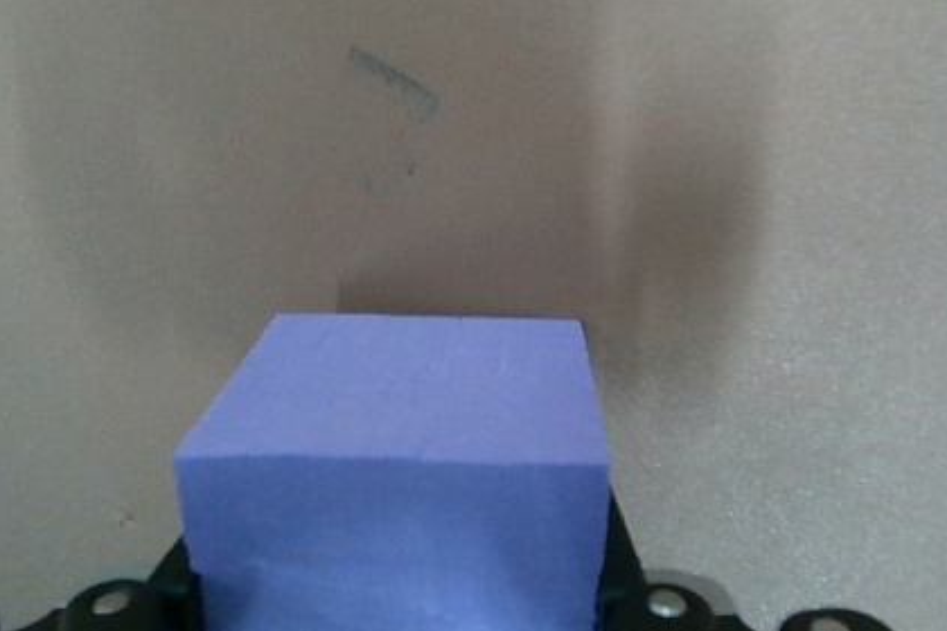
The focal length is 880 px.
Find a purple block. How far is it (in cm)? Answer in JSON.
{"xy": [395, 474], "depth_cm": 11.4}
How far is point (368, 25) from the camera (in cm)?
16.6
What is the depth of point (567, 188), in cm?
16.6
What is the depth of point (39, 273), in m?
0.19
